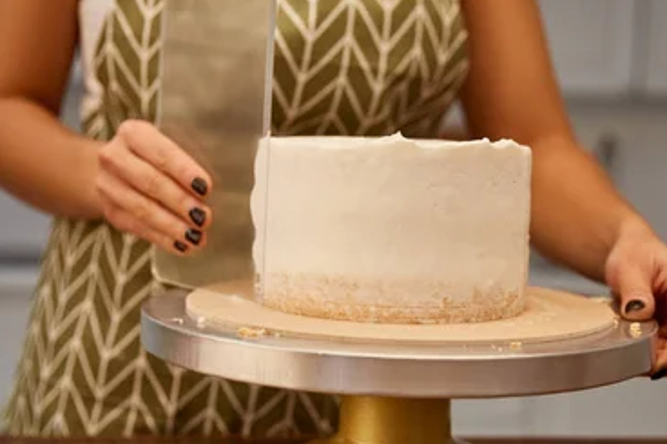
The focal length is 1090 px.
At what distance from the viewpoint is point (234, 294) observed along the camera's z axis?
882mm

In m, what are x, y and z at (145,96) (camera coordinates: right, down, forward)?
(-0.20, -0.13, 1.18)

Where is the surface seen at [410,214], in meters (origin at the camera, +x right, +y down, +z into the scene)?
(0.05, -0.01, 0.76)

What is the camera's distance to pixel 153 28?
3.80 feet

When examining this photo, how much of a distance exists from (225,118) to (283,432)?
435mm

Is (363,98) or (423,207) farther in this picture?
(363,98)

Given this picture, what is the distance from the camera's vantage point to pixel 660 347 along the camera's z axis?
2.94ft

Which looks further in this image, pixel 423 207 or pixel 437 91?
pixel 437 91

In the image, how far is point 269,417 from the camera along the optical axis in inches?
47.0

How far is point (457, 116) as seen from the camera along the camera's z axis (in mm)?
3370

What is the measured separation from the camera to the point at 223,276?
971mm

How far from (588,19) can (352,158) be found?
7.64 feet

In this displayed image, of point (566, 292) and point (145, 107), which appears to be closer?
point (566, 292)

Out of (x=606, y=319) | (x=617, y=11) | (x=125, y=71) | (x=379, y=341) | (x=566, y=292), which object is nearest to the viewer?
(x=379, y=341)

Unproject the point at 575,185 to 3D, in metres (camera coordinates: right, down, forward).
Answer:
(0.26, -0.04, 1.15)

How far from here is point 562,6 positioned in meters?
2.93

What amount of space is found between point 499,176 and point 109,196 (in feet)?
1.05

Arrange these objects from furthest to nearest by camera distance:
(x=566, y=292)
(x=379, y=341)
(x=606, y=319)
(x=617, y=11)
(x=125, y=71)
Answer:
(x=617, y=11) → (x=125, y=71) → (x=566, y=292) → (x=606, y=319) → (x=379, y=341)

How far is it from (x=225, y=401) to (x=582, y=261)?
41 cm

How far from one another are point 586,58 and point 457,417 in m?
1.03

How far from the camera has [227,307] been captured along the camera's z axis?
2.67 ft

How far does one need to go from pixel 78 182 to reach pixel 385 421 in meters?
0.42

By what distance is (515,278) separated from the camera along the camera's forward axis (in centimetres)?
82
